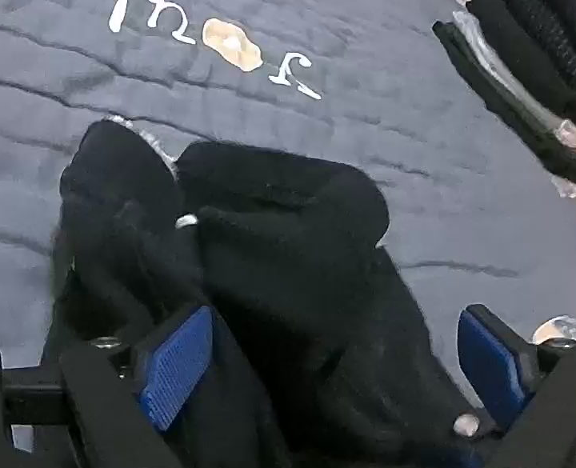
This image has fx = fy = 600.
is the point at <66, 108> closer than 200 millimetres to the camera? nope
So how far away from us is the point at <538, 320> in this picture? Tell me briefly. 458 millimetres, roughly.
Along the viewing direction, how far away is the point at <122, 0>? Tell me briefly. 422 millimetres, roughly.
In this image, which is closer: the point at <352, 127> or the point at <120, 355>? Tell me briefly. Looks like the point at <120, 355>.
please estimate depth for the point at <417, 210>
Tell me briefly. Roughly 470 millimetres from the viewpoint.
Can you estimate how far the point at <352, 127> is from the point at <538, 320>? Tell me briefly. 227 millimetres or so.
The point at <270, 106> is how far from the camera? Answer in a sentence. I'd say 453 millimetres.
